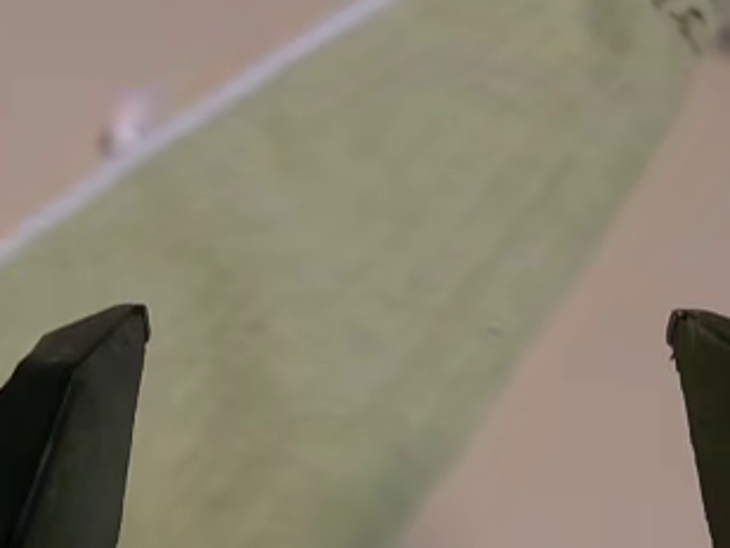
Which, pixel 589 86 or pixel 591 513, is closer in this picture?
pixel 591 513

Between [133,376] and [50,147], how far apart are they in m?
0.16

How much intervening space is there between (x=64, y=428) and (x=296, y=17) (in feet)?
0.86

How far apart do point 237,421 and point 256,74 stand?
0.13 meters

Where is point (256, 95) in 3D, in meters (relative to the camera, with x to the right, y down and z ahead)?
(-0.035, -0.057, 0.297)

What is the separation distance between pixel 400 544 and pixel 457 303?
0.07 m

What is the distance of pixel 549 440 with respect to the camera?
235mm

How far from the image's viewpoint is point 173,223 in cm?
25.3

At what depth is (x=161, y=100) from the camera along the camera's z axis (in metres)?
0.28

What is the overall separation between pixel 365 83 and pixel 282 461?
0.15 metres

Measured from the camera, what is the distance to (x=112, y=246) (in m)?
0.24

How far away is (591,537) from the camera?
0.720 feet

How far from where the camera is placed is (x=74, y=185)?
254mm

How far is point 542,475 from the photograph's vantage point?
8.95 inches

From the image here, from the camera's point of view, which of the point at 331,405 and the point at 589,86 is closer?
the point at 331,405

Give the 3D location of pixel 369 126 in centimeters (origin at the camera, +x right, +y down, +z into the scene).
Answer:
(0.2, -4.8, 29.8)

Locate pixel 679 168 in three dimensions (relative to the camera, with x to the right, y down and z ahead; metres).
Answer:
(0.107, -0.036, 0.322)

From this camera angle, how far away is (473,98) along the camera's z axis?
32.1cm

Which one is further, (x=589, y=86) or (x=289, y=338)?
(x=589, y=86)

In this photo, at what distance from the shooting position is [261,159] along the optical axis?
0.28 m

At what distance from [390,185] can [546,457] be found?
0.10 meters
